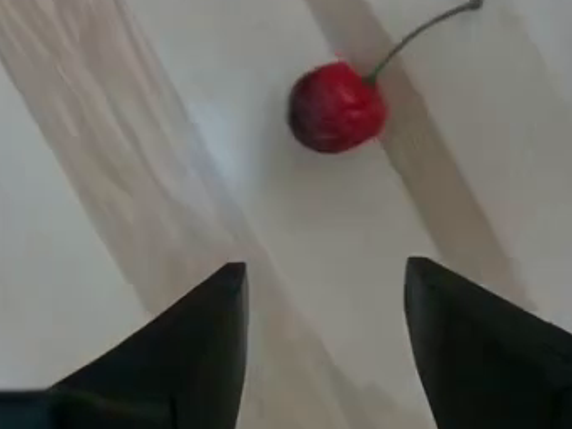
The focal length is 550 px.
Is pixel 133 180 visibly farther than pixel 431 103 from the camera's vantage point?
Yes

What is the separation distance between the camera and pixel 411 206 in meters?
0.15

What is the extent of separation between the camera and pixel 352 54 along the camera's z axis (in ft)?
0.45

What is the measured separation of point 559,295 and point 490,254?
0.02m

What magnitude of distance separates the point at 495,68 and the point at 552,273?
55mm

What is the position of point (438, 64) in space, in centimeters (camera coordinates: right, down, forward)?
(3.8, -3.7, 13.5)

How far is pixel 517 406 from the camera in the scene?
0.07 meters

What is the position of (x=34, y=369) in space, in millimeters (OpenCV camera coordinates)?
(-88, 54, 191)

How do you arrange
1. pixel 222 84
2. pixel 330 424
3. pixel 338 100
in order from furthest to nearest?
pixel 330 424 > pixel 222 84 > pixel 338 100

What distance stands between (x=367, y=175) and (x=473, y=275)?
1.53 inches

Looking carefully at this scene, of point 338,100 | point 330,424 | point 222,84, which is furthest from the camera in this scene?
point 330,424

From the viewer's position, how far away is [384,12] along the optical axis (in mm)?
134

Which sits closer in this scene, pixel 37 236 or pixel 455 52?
pixel 455 52

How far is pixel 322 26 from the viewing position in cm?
13.8

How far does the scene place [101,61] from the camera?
154mm

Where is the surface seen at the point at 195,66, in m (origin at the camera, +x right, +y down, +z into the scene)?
(-0.025, -0.041, 0.148)

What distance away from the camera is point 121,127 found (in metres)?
0.16

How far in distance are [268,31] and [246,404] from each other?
114 mm

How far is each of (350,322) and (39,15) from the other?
12.7 centimetres

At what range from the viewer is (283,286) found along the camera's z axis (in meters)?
0.16

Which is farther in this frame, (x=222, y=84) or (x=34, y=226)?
(x=34, y=226)

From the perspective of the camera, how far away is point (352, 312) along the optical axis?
15.8 cm

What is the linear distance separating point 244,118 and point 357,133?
0.04m
